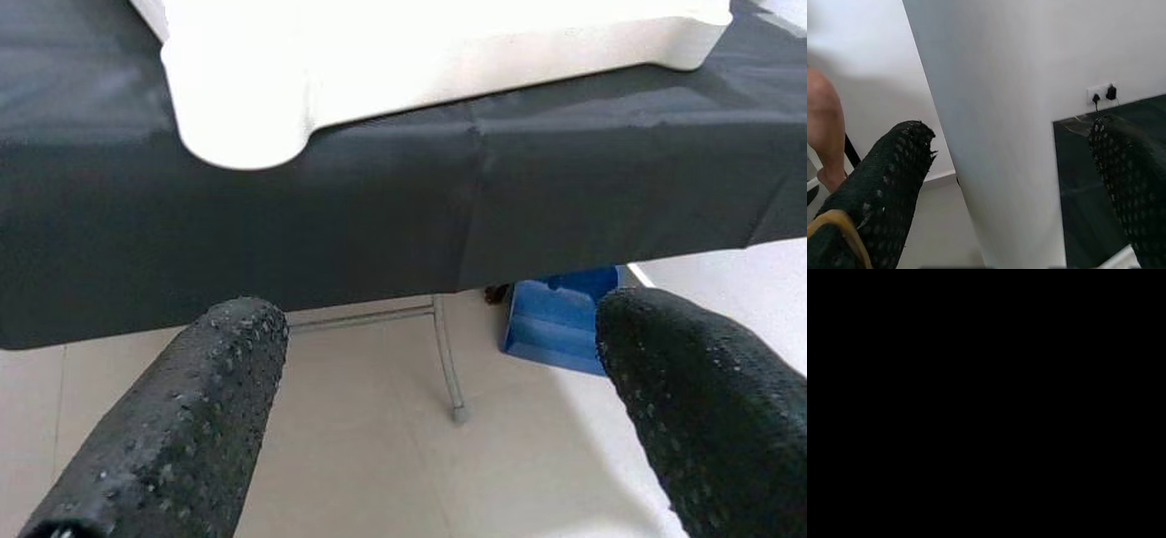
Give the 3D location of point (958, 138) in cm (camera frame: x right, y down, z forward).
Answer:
(-0.9, 0.1, 8.2)

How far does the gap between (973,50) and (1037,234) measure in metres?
0.066

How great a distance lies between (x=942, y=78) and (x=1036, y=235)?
0.203ft

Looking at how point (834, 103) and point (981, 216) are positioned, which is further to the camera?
point (834, 103)

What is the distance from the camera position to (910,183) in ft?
0.266

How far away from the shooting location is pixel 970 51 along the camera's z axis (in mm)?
68

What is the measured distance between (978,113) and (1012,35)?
0.074ft

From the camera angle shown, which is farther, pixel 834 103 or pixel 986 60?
pixel 834 103

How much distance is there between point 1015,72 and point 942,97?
0.026 m

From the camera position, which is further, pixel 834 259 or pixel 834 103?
pixel 834 103

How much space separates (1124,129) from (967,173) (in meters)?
0.052

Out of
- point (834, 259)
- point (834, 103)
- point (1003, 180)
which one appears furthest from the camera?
point (834, 103)

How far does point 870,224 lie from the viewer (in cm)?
6.2

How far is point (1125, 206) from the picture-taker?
7.6cm

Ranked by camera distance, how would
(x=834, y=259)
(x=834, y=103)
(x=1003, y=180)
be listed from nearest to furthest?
(x=834, y=259), (x=1003, y=180), (x=834, y=103)

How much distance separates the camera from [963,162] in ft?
0.281

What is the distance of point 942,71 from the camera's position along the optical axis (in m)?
0.078

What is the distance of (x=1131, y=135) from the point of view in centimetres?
8.0

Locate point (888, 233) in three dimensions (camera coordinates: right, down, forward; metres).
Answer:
(-0.024, 0.025, 0.067)

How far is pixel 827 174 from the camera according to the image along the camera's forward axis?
0.899 meters

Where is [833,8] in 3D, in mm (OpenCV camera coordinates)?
(-492, -407, 823)

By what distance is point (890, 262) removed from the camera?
2.68 inches
